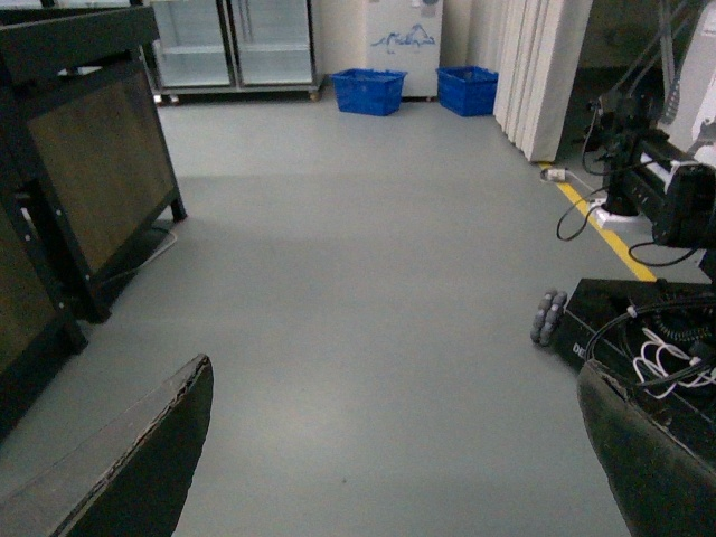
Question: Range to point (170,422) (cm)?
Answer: ~7.9 cm.

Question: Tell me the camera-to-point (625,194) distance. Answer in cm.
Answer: ~90.7 cm.

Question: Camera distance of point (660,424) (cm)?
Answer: ~7.5 cm.

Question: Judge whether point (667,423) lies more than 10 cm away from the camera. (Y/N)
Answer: N.

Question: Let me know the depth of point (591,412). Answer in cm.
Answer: ~9.4 cm.

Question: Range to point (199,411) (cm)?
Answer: ~9.1 cm.

